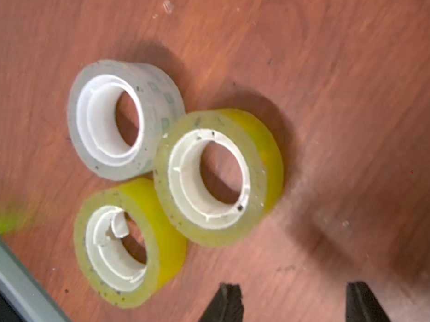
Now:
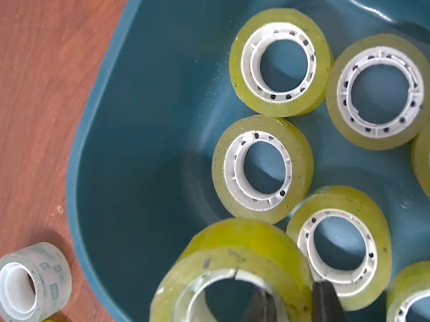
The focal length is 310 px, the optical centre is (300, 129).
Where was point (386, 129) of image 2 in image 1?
out of view
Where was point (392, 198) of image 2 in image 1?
out of view
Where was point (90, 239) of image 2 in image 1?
out of view
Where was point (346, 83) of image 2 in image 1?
out of view
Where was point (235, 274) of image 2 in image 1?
out of view
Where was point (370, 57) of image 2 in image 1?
out of view
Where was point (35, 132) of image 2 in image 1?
out of view
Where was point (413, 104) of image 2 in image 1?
out of view
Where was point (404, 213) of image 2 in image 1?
out of view
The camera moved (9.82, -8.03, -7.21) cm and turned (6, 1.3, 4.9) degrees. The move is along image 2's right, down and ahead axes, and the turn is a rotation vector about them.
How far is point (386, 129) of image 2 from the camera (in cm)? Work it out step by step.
In image 1: out of view, so can't triangulate
Estimated depth ~ 13.6 cm
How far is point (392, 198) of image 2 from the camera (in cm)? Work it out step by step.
In image 1: out of view, so can't triangulate
Estimated depth ~ 14.8 cm
